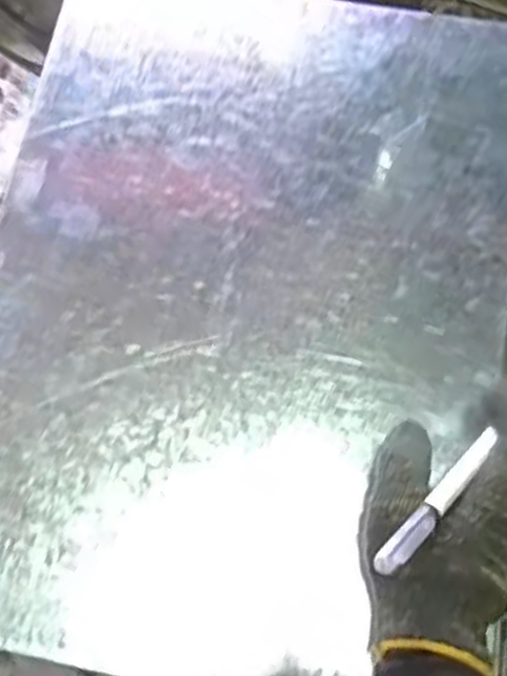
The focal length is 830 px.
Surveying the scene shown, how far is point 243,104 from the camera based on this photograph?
2.025ft

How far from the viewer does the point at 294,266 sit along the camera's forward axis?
578 millimetres

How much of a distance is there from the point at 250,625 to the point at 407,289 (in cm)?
24.4

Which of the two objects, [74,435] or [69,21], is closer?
[74,435]

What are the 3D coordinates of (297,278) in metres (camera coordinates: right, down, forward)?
(0.029, -0.039, 0.575)

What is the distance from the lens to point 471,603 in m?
0.430

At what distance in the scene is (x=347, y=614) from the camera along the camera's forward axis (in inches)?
19.81

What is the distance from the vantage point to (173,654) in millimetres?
498

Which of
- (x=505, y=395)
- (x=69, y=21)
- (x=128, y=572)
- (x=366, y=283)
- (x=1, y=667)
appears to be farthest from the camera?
(x=1, y=667)

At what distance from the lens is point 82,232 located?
0.583 m

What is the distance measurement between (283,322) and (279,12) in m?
0.248

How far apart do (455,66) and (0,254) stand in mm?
351

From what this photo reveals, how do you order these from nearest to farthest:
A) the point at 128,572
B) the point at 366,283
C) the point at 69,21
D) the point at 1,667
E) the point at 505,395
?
the point at 505,395
the point at 128,572
the point at 366,283
the point at 69,21
the point at 1,667

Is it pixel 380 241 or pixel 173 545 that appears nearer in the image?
pixel 173 545

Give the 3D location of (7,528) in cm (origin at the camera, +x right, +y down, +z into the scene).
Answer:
(-15.8, 12.3, 51.9)

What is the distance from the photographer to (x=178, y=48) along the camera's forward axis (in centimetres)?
63.3

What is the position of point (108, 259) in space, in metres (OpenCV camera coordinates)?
(-0.100, -0.053, 0.577)

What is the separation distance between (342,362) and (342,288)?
2.10 inches

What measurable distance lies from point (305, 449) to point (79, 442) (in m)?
0.148

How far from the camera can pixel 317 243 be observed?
58.3cm

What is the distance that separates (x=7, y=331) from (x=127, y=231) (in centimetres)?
10.7

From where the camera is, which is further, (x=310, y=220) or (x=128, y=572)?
(x=310, y=220)

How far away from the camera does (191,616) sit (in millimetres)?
505
